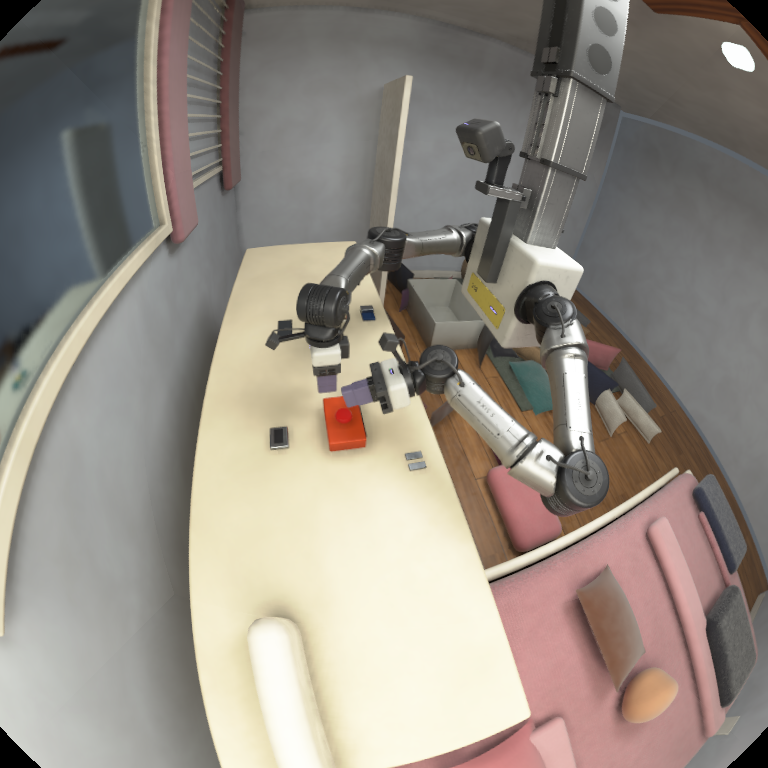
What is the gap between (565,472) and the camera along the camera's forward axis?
0.41m

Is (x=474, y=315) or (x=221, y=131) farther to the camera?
(x=474, y=315)

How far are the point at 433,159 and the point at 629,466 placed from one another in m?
3.05

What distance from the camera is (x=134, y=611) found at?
0.48 m

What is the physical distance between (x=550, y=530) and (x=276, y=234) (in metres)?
3.08

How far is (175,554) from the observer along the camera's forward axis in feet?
2.74

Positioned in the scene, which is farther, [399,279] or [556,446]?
[399,279]

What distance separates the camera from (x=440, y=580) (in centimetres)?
45.4

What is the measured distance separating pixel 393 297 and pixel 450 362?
8.098ft

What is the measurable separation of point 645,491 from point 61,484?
7.467 feet

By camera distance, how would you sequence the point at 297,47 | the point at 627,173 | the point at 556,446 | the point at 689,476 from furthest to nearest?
1. the point at 627,173
2. the point at 297,47
3. the point at 689,476
4. the point at 556,446

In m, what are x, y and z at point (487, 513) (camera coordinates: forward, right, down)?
(1.519, 0.561, 0.702)

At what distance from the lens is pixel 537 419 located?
2011 millimetres

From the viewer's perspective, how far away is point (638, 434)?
1993 mm

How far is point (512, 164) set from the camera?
7.832 ft

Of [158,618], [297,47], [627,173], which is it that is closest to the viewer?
[158,618]

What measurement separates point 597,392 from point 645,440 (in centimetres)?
68.3

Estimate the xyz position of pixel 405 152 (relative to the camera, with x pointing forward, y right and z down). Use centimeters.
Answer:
(219.7, 18.9, -203.5)

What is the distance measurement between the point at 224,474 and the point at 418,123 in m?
2.89

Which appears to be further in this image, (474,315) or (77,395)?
(474,315)

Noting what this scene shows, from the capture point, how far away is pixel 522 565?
0.95 meters

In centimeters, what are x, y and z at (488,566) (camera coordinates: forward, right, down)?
(131.3, 52.5, 91.7)

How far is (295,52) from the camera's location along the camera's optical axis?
1.32 meters
